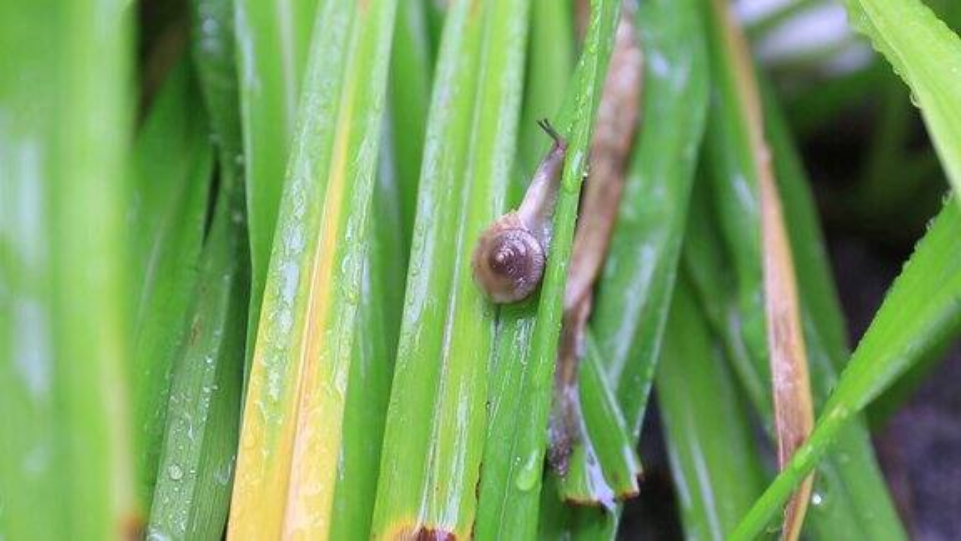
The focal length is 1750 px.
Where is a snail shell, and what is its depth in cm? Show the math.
Pixel: (508, 261)
Edges: (506, 301), (511, 212)
Apparent size = √((511 − 506)² + (301 − 212)²) = 89 px
Physical size ≈ 1.2 cm
Depth = focal length × physical size ÷ apparent size = 1750 × 1.2 ÷ 89 = 23.6 cm
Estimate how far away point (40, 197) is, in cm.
20.9
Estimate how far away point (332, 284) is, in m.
0.24
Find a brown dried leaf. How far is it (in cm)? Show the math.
Pixel: (594, 226)
Edges: (554, 466), (631, 12)
Apparent size = √((631 − 554)² + (466 − 12)²) = 460 px
Physical size ≈ 7.4 cm
Depth = focal length × physical size ÷ apparent size = 1750 × 7.4 ÷ 460 = 28.2 cm
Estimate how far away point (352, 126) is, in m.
0.25
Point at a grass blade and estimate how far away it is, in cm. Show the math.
Pixel: (164, 249)
Edges: (144, 500), (181, 62)
Apparent size = √((181 − 144)² + (500 − 62)²) = 440 px
Physical size ≈ 6.8 cm
Depth = focal length × physical size ÷ apparent size = 1750 × 6.8 ÷ 440 = 27.0 cm
